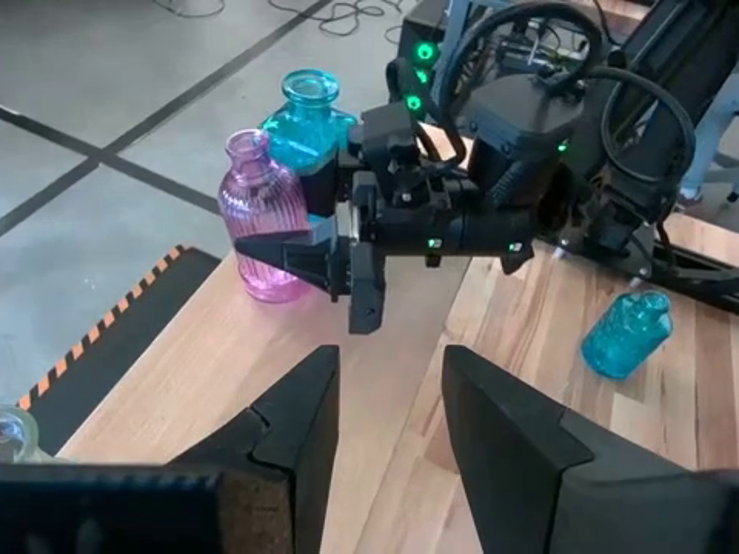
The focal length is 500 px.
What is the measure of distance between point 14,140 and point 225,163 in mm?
887

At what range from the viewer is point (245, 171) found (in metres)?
0.33

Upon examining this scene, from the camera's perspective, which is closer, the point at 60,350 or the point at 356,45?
the point at 60,350

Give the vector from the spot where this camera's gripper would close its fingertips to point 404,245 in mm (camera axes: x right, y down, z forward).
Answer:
(18, -42, 242)

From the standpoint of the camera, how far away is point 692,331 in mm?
649

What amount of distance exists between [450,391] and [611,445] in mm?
39

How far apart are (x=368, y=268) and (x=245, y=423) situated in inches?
9.08

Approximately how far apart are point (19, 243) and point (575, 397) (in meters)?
1.85

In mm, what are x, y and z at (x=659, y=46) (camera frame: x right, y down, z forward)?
(219, -174, 382)

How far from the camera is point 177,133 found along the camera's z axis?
220.4cm

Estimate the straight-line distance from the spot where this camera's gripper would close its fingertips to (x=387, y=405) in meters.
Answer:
0.26

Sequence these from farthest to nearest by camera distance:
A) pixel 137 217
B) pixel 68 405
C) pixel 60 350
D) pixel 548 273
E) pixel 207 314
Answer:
1. pixel 137 217
2. pixel 60 350
3. pixel 68 405
4. pixel 548 273
5. pixel 207 314

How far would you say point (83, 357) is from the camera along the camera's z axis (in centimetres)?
141.6

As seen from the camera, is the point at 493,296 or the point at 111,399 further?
the point at 493,296

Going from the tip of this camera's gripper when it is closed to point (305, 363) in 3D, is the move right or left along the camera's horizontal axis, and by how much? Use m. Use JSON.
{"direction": "left", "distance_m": 0.018}

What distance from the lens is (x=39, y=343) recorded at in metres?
1.45

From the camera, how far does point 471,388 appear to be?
88mm

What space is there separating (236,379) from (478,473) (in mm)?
301

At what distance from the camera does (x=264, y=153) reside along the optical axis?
12.87 inches

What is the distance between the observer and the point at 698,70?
44.4 centimetres

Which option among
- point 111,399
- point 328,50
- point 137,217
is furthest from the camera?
point 328,50

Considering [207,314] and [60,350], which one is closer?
[207,314]

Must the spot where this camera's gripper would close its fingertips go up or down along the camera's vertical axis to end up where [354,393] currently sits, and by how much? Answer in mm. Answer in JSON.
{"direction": "down", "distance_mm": 65}

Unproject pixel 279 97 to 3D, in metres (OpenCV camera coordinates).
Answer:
(-0.452, -0.898, 2.486)

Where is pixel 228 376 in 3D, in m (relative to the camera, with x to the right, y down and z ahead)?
(-0.103, 0.073, 0.360)

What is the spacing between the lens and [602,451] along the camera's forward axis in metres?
0.06

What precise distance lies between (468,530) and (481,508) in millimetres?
421
